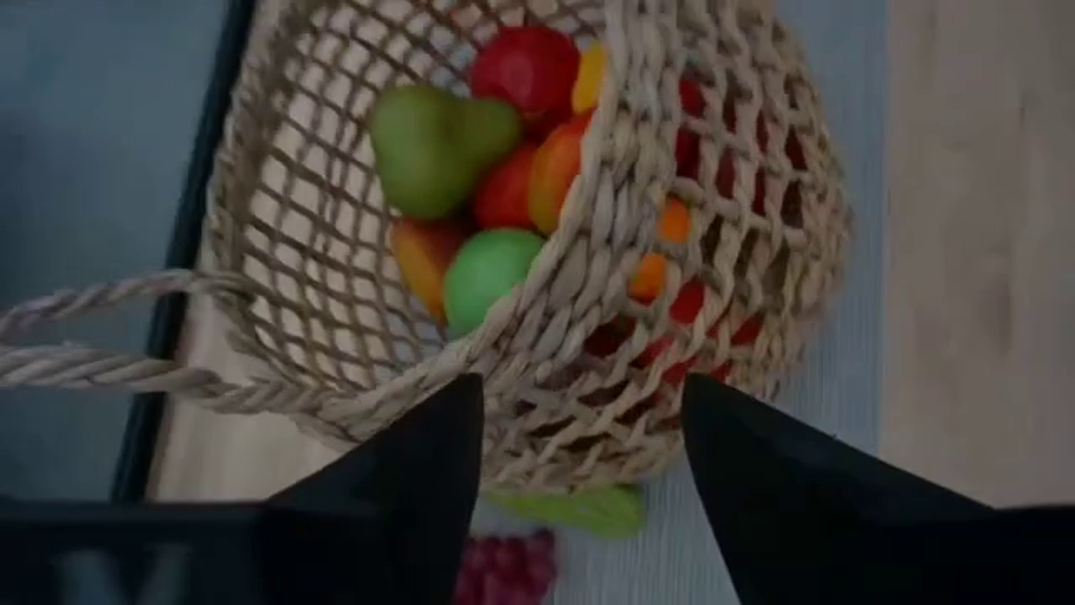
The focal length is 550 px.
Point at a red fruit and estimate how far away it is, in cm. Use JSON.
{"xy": [524, 69], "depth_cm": 33.8}
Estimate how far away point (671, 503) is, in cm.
36.3
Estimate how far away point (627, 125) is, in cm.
16.8
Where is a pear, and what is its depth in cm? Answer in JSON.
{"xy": [445, 135], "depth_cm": 30.6}
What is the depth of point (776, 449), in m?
0.07
